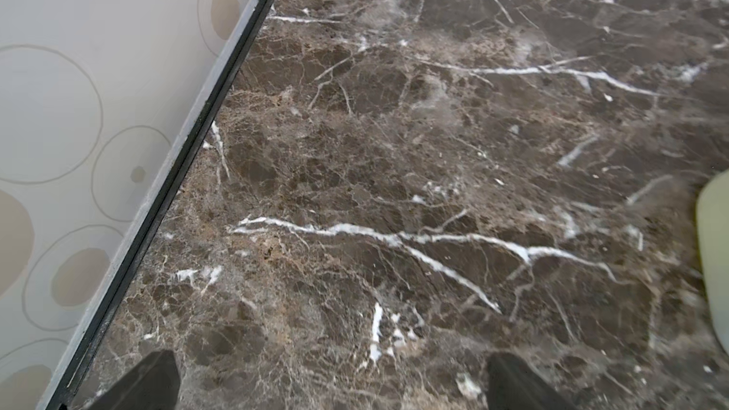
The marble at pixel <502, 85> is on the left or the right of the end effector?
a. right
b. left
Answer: a
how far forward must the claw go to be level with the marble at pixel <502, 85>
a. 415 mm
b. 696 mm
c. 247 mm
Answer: c
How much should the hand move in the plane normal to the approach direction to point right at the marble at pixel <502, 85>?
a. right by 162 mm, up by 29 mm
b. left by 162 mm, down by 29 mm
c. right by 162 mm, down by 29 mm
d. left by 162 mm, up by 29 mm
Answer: a
